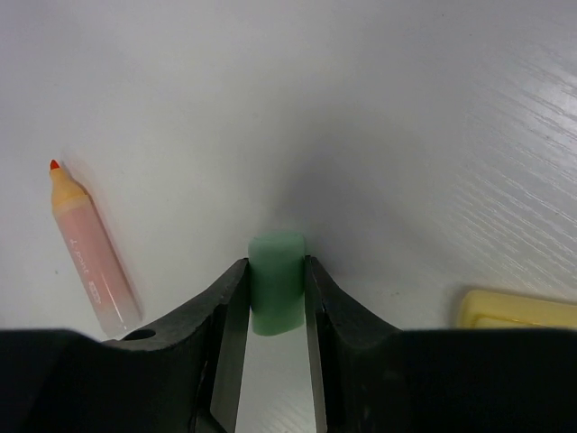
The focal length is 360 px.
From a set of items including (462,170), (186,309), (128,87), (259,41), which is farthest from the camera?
(128,87)

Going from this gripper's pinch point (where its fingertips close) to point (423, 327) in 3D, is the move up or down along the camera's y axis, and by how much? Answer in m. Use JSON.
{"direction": "down", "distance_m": 0.023}

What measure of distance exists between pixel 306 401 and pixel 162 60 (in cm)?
16.9

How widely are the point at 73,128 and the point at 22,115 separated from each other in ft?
0.147

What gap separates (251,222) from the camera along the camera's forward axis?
0.158 meters

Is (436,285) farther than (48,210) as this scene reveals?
No

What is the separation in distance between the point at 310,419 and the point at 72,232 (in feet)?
0.507

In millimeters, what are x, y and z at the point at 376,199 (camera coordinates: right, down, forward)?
(32, -7, 134)

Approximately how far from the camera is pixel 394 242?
134 millimetres

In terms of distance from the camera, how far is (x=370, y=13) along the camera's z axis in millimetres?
123

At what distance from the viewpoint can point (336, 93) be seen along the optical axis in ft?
0.436

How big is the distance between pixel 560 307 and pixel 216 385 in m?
0.106

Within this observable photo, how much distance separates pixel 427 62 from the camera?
0.390 ft

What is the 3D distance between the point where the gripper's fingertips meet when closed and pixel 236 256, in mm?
25

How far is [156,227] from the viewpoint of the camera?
181 mm

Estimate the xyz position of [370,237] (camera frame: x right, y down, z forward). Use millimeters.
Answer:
(31, 7, 137)

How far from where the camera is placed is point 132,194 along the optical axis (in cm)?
18.4

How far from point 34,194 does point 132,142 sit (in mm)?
92

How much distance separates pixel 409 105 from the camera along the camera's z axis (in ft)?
0.405

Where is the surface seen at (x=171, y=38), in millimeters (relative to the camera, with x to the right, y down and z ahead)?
(-53, -81, 159)

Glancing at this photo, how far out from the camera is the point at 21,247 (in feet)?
0.769

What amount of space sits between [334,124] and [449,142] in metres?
0.041

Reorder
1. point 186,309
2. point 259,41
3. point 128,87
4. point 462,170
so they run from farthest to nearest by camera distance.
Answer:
1. point 128,87
2. point 259,41
3. point 462,170
4. point 186,309

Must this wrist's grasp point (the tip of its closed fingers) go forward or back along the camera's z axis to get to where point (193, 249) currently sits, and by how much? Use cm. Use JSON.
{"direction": "forward", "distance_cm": 2.5}

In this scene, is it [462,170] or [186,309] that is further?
[462,170]

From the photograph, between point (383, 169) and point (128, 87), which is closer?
point (383, 169)

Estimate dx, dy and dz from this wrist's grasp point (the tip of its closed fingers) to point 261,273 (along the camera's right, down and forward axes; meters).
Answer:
(-0.006, 0.002, -0.010)
